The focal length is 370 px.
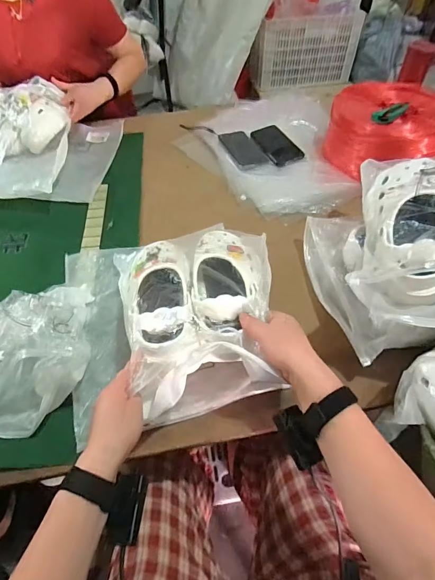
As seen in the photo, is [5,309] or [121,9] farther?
[121,9]

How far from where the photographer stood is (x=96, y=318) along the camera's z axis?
25.42 inches

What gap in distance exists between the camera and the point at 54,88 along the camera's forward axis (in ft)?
3.11

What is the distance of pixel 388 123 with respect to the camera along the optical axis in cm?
75.0

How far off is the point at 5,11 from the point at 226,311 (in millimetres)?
951

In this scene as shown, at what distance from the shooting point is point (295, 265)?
700 millimetres

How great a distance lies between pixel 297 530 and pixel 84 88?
3.520 feet

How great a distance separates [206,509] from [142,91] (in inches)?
89.44

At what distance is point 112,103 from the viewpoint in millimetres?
1111

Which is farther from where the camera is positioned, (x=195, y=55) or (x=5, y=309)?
(x=195, y=55)

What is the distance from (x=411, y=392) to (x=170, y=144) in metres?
0.79

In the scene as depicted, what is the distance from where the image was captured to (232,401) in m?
0.56

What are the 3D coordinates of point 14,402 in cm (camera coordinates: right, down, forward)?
(-30.5, 16.9, 55.1)

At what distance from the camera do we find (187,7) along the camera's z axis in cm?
189.0

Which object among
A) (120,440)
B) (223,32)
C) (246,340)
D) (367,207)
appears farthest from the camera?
(223,32)

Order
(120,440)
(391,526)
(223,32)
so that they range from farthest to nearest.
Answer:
(223,32)
(120,440)
(391,526)

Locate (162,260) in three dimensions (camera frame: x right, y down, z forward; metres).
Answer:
(-0.089, -0.047, 0.592)

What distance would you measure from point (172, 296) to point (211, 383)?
15.5 centimetres

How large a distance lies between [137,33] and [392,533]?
2.19 meters

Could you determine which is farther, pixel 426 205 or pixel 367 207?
pixel 367 207

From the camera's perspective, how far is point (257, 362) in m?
0.45

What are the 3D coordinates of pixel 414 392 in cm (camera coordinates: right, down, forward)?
(24.0, 12.5, 44.6)

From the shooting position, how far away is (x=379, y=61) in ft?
6.60
